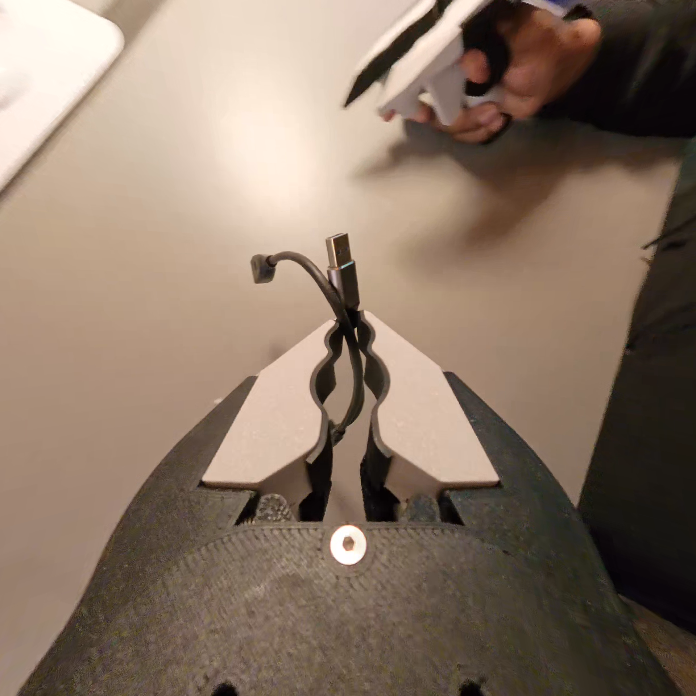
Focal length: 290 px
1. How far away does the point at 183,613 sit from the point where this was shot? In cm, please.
4.3 cm
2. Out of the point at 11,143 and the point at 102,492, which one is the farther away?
The point at 11,143
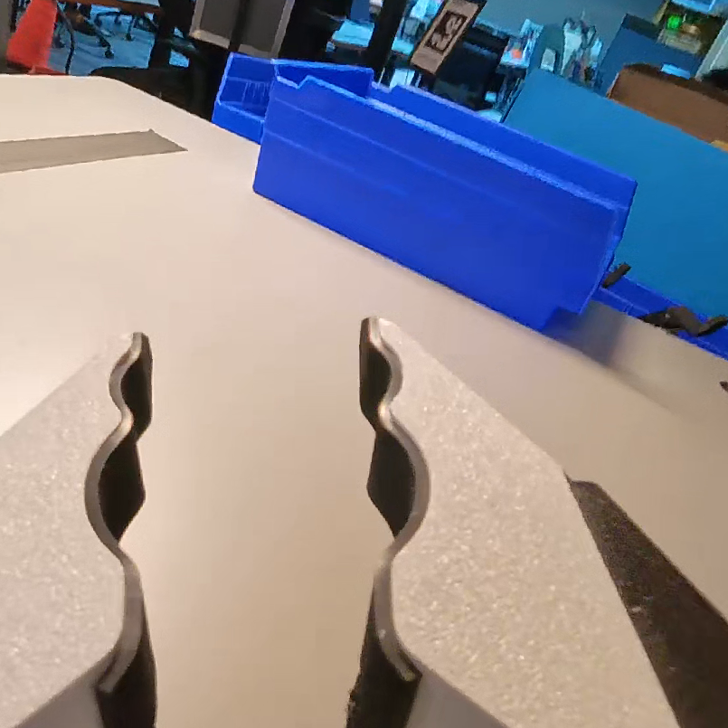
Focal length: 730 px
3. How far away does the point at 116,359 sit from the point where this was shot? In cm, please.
11.6 cm
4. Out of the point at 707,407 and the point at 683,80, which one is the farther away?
The point at 683,80
